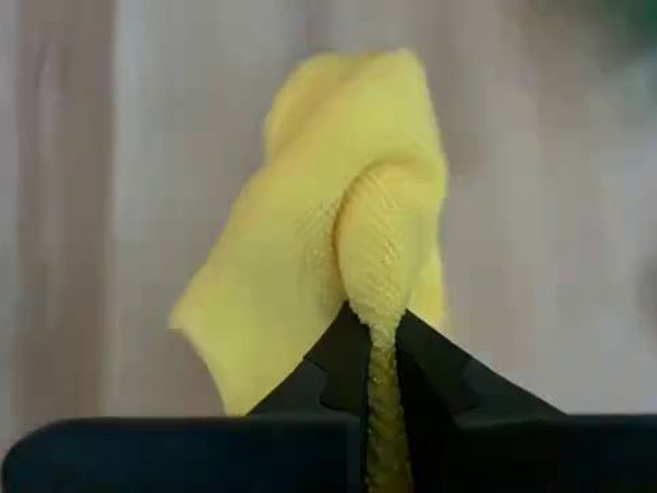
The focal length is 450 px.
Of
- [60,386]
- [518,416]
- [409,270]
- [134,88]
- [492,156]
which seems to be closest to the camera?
[518,416]

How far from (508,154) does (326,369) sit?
189mm

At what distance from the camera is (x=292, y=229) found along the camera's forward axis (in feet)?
0.323

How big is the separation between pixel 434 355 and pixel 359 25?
178 millimetres

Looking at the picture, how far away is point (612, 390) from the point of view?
0.705ft

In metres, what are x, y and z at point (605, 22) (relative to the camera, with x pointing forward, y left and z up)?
(0.265, -0.169, 0.136)

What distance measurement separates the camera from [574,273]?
0.221 meters

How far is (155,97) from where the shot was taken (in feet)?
0.550

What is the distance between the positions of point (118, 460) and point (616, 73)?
0.319 meters

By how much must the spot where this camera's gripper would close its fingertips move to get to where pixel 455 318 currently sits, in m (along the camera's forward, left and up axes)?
(0.084, -0.043, -0.013)

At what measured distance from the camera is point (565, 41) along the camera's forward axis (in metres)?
0.251

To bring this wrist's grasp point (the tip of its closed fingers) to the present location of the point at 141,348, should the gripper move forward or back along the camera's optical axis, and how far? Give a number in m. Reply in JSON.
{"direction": "forward", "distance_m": 0.042}

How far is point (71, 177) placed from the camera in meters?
0.154

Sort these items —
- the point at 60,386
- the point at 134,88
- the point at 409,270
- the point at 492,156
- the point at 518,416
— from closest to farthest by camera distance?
the point at 518,416, the point at 409,270, the point at 60,386, the point at 134,88, the point at 492,156

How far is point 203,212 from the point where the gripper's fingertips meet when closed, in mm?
88

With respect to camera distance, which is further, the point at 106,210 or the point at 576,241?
the point at 576,241

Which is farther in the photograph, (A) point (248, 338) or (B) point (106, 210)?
(B) point (106, 210)

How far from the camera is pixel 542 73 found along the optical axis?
24.0 cm

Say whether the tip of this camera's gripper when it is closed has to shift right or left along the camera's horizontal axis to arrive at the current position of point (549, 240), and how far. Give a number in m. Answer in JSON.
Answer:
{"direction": "right", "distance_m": 0.098}

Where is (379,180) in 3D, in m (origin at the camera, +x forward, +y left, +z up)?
(0.093, -0.011, 0.014)

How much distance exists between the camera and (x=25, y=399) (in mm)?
138

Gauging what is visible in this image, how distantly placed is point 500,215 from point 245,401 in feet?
0.508

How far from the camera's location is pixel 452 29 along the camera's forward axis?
22.4cm

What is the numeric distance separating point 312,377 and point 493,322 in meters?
0.155

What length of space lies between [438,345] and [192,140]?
0.129 meters

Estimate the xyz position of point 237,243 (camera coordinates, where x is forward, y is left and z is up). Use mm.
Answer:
(105, 21, 1)

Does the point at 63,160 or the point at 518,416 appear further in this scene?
the point at 63,160
